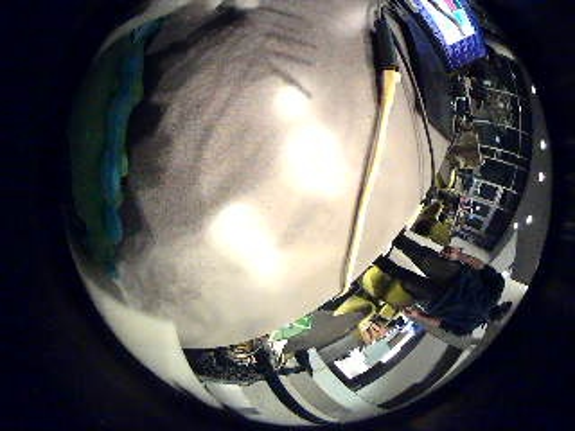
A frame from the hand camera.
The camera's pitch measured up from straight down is 33°.
